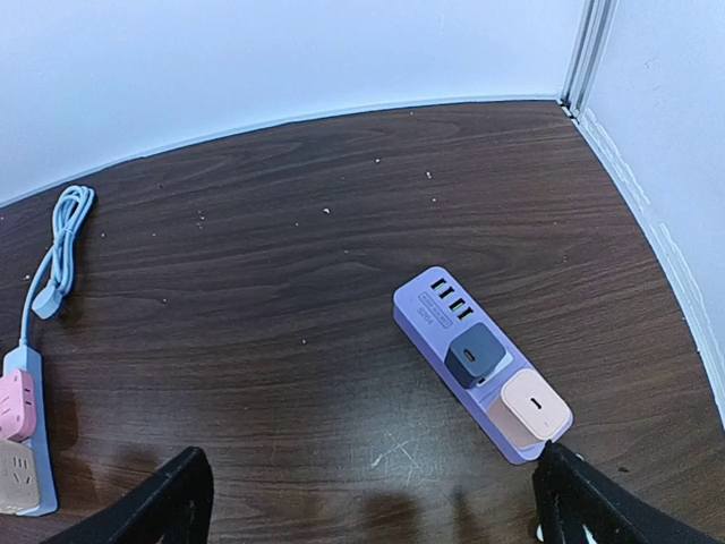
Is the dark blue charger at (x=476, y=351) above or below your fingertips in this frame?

above

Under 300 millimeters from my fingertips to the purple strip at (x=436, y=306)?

yes

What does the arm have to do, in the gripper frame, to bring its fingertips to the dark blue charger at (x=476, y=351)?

right by 63 millimeters, then down by 47 millimeters, then forward by 121 millimeters

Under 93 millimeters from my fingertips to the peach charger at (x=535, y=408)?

no

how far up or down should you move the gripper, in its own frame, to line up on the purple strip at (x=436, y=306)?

down by 49 millimeters

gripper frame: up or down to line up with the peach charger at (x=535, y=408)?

down

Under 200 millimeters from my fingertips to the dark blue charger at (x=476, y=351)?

yes

